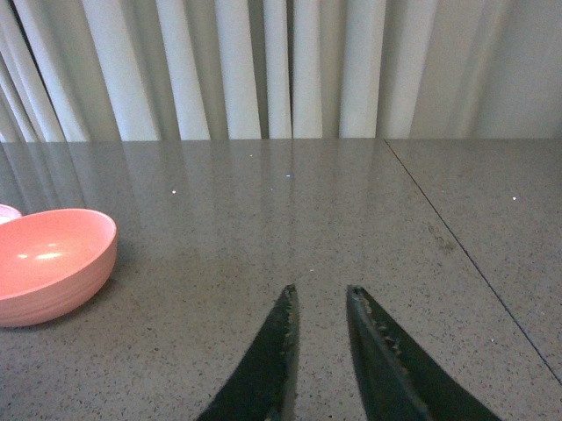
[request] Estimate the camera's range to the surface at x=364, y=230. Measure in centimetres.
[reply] roughly 41.7 cm
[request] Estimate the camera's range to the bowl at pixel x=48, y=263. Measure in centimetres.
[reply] roughly 35.1 cm
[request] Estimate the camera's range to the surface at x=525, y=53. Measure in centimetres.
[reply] roughly 65.0 cm
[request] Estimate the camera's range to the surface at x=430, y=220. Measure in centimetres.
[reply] roughly 43.5 cm
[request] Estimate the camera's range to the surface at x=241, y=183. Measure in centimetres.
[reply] roughly 53.6 cm
